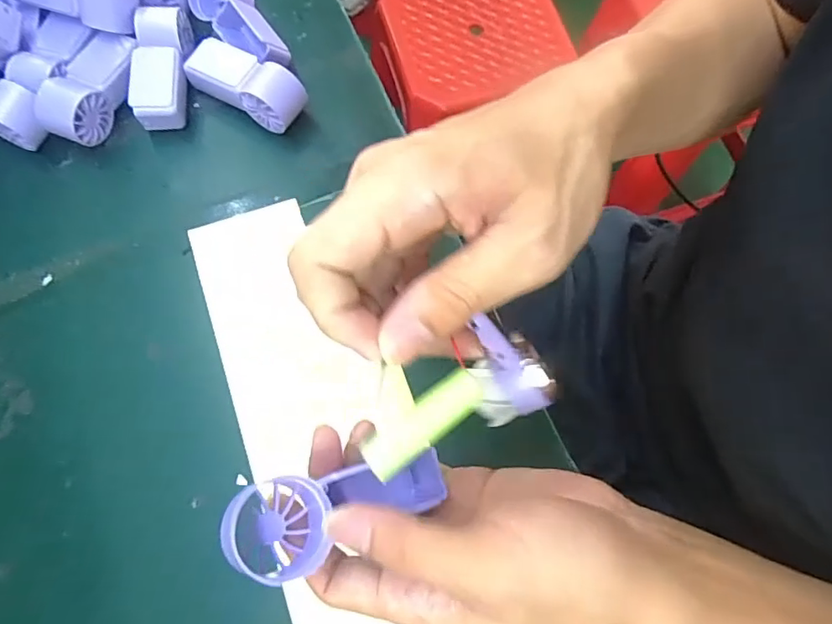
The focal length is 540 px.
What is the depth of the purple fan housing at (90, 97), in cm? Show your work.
Edges: (109, 33), (63, 138)
Physical size: about 8.3 cm
Apparent size = sqrt((109 - 63)^2 + (138 - 33)^2) = 115 px
Depth = focal length * physical size / apparent size = 540 * 8.3 / 115 = 39.0 cm
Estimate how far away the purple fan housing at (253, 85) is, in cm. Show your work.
Edges: (194, 51), (300, 112)
Physical size: about 9.2 cm
Apparent size = sqrt((300 - 194)^2 + (112 - 51)^2) = 122 px
Depth = focal length * physical size / apparent size = 540 * 9.2 / 122 = 40.7 cm
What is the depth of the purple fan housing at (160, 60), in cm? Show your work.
Edges: (166, 6), (155, 131)
Physical size: about 9.3 cm
Apparent size = sqrt((166 - 155)^2 + (131 - 6)^2) = 125 px
Depth = focal length * physical size / apparent size = 540 * 9.3 / 125 = 40.2 cm
